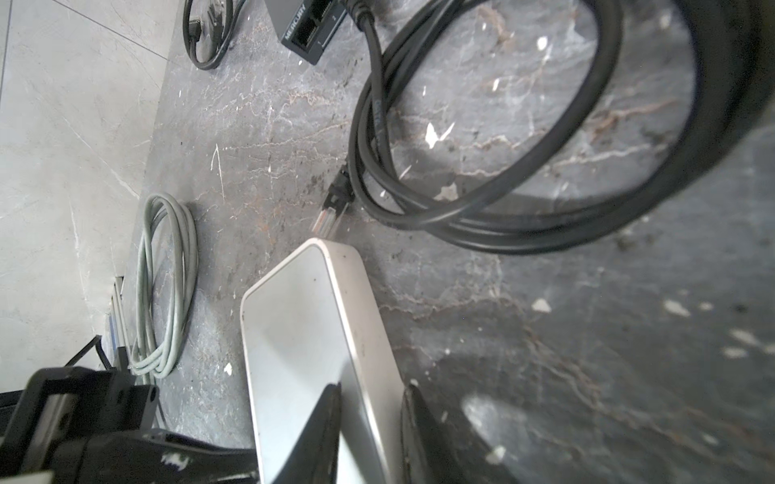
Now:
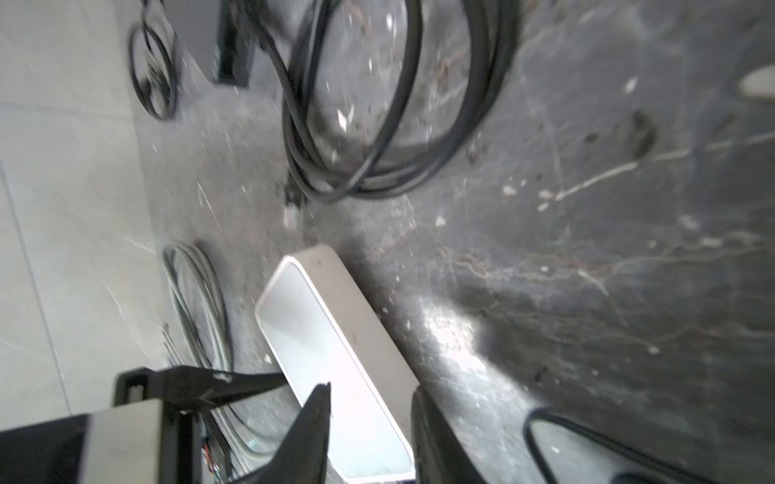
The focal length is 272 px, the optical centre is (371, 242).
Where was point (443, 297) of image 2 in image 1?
[514, 405]
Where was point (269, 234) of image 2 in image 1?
[284, 229]
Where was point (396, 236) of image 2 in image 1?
[464, 299]
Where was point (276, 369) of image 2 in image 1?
[238, 381]
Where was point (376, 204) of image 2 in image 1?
[447, 248]
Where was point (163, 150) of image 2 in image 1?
[189, 98]
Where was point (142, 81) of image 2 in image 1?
[193, 23]
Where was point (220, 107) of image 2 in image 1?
[274, 74]
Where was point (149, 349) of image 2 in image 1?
[92, 298]
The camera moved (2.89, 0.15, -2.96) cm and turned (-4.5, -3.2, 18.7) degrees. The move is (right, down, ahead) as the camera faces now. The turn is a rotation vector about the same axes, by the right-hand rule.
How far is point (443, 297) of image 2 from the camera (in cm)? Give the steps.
Match in image 1: (514, 405)
Lens distortion: small, but non-square pixels can throw off triangulation
Estimated depth ≈ 11.0 cm
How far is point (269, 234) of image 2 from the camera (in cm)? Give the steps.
Match in image 1: (284, 229)
Lens distortion: small
Corrected for the turn = (284, 229) rotated by (4.5, 3.2, -18.7) degrees = (297, 234)
Shift in x = 297 - 269 = 28 px
Pixels from centre = 297 - 371 = -74 px
Depth = (focal length * move right - pixels from centre * move ahead) / shift = (272 * 2.89 - (-74) * (-2.96)) / 28 = (786.08 - 219.04) / 28 = 567.04 / 28 = 20.3 cm
